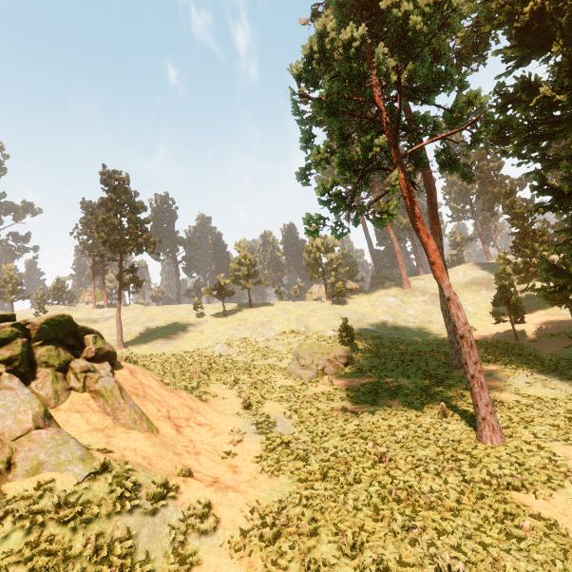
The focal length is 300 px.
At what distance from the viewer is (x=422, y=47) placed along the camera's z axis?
15.3 metres

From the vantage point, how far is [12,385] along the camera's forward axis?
426 inches

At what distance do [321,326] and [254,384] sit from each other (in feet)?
66.7

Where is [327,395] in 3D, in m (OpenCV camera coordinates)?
(2.72, 7.21, 20.00)

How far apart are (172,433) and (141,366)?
20.1 ft

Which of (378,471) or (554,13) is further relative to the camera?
(554,13)

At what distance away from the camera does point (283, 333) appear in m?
38.8

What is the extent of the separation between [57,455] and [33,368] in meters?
4.81

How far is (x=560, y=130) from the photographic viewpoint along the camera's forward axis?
1826cm

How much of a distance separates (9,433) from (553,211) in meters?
27.0

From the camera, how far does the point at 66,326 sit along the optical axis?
13571 millimetres

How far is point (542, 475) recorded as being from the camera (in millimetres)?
10750

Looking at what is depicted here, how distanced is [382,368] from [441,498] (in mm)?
16333

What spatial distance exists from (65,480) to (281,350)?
1033 inches

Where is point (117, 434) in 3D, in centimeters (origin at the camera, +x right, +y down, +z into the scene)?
(-642, 567, 1172)

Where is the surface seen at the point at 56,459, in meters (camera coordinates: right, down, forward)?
(-6.71, 5.08, 9.03)

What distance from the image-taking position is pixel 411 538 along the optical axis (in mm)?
8102

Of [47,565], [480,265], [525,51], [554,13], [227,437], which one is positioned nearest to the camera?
[47,565]

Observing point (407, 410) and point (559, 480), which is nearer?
point (559, 480)

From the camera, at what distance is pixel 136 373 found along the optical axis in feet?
52.2

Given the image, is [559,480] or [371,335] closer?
[559,480]

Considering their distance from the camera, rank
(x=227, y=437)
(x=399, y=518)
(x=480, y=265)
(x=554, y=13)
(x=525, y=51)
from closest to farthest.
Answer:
(x=399, y=518) → (x=227, y=437) → (x=554, y=13) → (x=525, y=51) → (x=480, y=265)

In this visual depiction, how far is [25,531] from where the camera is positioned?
7429 mm
